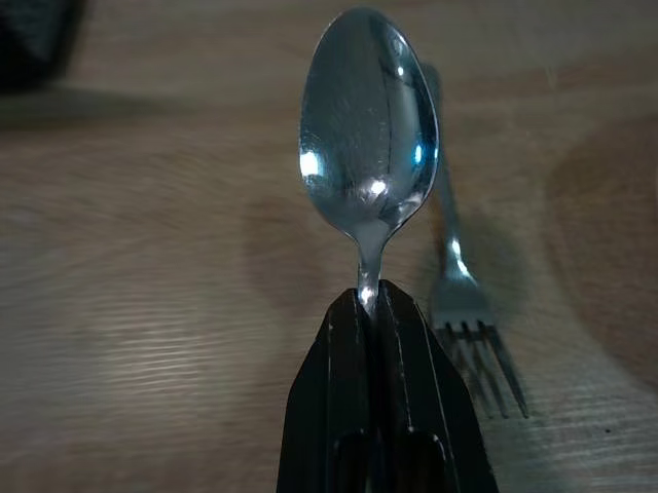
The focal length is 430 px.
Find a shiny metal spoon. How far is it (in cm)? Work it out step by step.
Pixel: (368, 128)
Edges: (300, 163), (437, 163)
Size in the image = 437 - 300 = 137 px
Real size ≈ 3.9 cm
Distance = focal length × real size / size in the image = 430 × 3.9 / 137 = 12.2 cm
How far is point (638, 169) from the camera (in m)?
0.194
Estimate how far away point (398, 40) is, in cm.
11.4
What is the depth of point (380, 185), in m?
0.116
